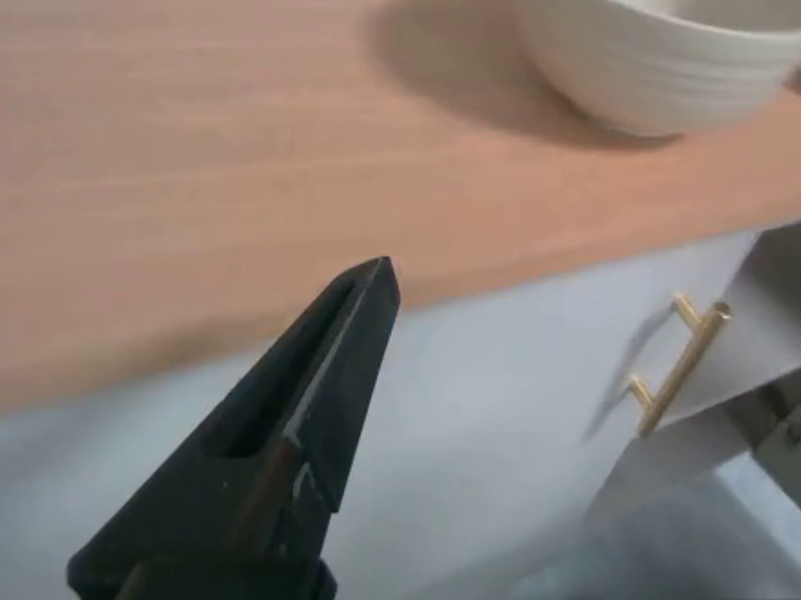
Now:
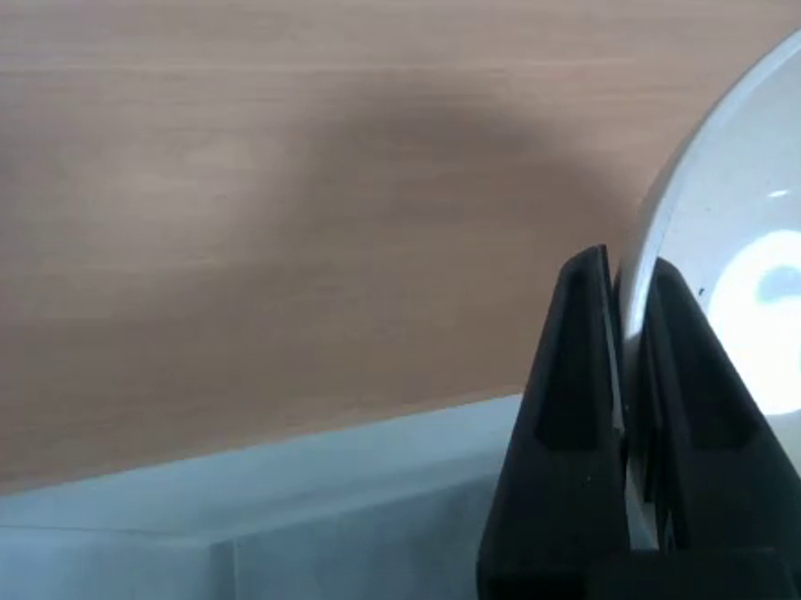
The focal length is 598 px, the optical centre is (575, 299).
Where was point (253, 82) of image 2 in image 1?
[310, 30]
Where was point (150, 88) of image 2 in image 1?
[225, 31]
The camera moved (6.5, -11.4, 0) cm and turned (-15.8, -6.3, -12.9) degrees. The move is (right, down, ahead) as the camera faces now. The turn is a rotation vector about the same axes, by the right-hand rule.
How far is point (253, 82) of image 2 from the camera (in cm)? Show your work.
Same point in image 1: (310, 30)
Lens distortion: small
With the camera's turn undone = (310, 30) rotated by (15.8, 6.3, 12.9) degrees = (437, -243)
Shift in y = -243 − 82 = -325 px
Pixels from centre = -243 − 299 = -542 px
Depth = (focal length × move down − pixels from centre × move ahead) / shift = (598 × (-11.4) − (-542) × 0) / (-325) = (-6817.2 − 0) / (-325) = -6817.2 / (-325) = 21.0 cm
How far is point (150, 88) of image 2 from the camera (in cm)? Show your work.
Same point in image 1: (225, 31)
Lens distortion: small
With the camera's turn undone = (225, 31) rotated by (15.8, 6.3, 12.9) degrees = (345, -258)
Shift in y = -258 − 88 = -346 px
Pixels from centre = -258 − 299 = -557 px
Depth = (focal length × move down − pixels from centre × move ahead) / shift = (598 × (-11.4) − (-557) × 0) / (-346) = (-6817.2 − 0) / (-346) = -6817.2 / (-346) = 19.7 cm
